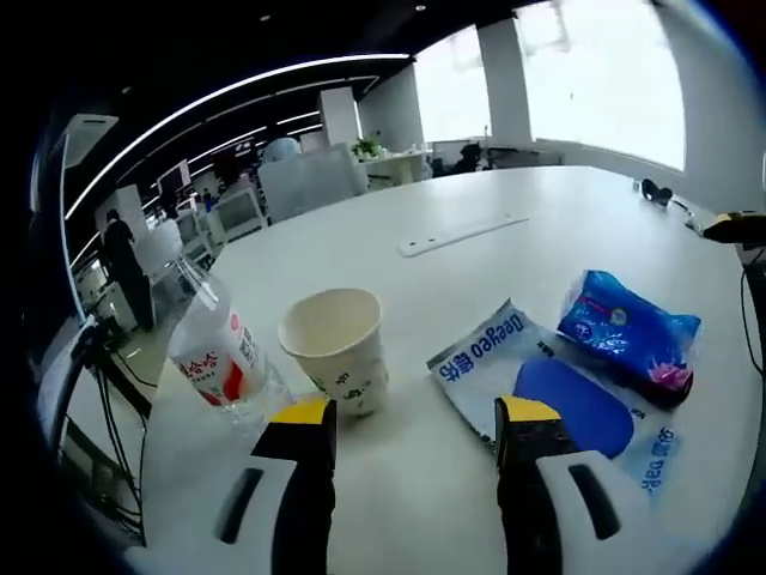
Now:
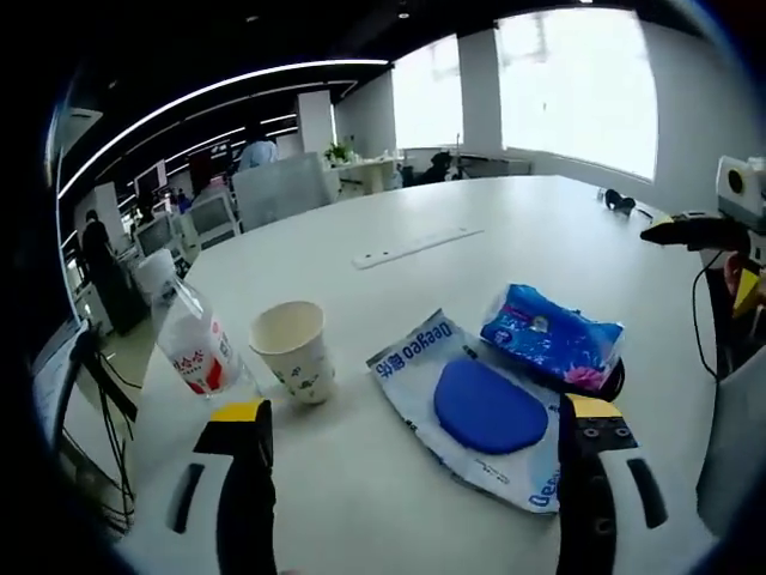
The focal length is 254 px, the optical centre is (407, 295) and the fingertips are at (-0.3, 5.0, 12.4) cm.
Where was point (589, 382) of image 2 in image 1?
[673, 381]
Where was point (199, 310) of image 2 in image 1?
[213, 300]
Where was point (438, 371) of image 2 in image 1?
[514, 372]
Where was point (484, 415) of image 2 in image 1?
[570, 423]
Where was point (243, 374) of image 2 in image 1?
[272, 380]
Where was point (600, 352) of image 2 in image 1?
[680, 348]
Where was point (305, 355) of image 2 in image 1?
[356, 357]
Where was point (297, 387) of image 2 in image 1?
[342, 397]
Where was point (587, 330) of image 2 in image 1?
[665, 322]
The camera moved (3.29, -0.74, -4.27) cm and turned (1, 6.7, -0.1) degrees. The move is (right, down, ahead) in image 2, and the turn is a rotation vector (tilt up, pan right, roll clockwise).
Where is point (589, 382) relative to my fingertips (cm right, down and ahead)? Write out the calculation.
Match in image 1: (673, 381)
Lens distortion: too large to triangulate
Estimated depth ≈ 16.5 cm
Right of the camera ≈ 15.4 cm
Down from the camera ≈ 7.4 cm
Offset = (right, down, depth) - fingertips = (15.4, 7.4, 16.5) - (-0.3, 5.0, 12.4) = (15.7, 2.4, 4.1) cm
Is that point where the fingertips would close? no
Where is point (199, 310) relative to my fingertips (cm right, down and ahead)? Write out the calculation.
Match in image 1: (213, 300)
Lens distortion: too large to triangulate
Estimated depth ≈ 14.6 cm
Right of the camera ≈ -16.1 cm
Down from the camera ≈ 1.2 cm
Offset = (right, down, depth) - fingertips = (-16.1, 1.2, 14.6) - (-0.3, 5.0, 12.4) = (-15.8, -3.8, 2.2) cm
Is that point where the fingertips would close? no
